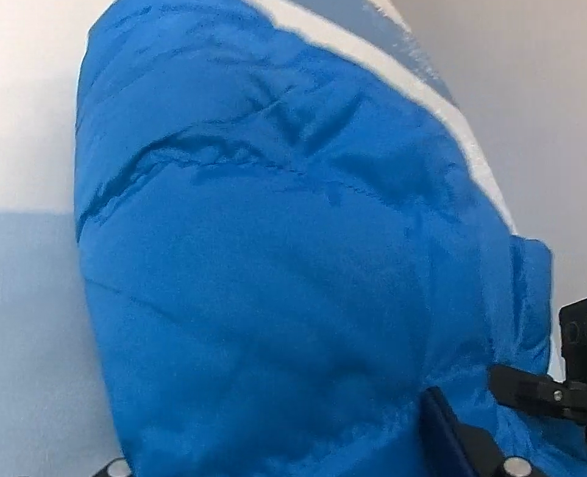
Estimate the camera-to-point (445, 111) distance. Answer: 24.0 inches.
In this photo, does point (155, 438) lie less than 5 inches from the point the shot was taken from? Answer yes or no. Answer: Yes.
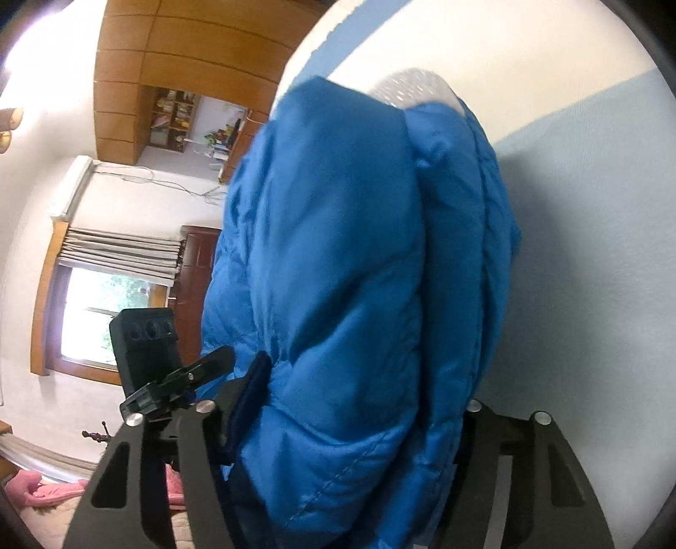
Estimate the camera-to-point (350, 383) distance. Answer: 2.4 inches.
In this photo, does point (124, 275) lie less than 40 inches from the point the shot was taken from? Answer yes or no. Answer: No.
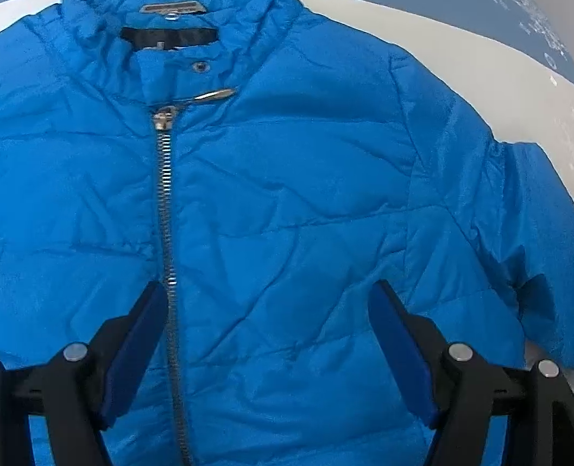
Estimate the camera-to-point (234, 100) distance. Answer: 7.1 inches.
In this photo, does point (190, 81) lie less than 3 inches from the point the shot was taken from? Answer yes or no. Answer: No.
